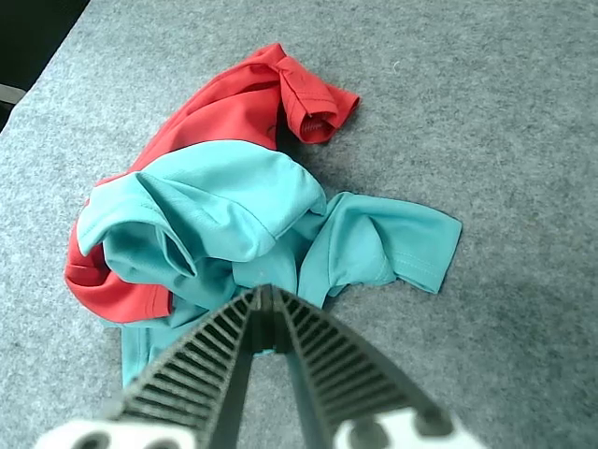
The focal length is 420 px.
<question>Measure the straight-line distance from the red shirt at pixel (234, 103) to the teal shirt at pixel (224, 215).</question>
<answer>It's about 9.1 centimetres.</answer>
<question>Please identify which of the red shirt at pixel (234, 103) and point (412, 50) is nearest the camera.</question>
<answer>That's the red shirt at pixel (234, 103).</answer>
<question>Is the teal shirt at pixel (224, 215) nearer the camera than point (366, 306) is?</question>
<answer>yes</answer>
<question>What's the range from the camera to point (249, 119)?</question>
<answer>Looks like 28.9 centimetres.</answer>
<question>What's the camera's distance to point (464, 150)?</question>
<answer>Roughly 32.4 centimetres.</answer>
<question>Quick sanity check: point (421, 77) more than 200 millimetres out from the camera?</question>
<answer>yes</answer>
